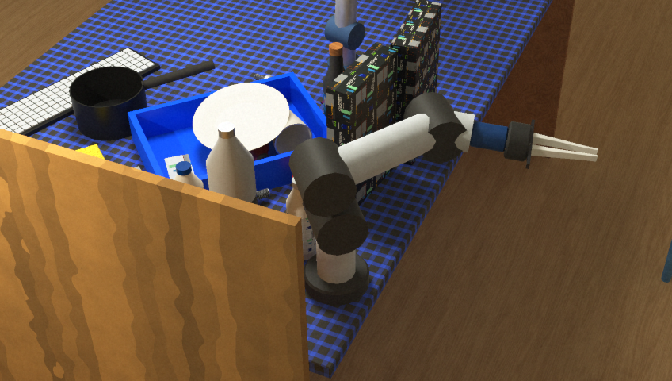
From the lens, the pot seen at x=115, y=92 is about 2.38 metres away.
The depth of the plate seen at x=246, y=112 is 2.22 metres.
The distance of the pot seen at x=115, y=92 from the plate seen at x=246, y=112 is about 0.37 metres.
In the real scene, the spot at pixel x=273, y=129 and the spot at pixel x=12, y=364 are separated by 0.73 metres, point to point.
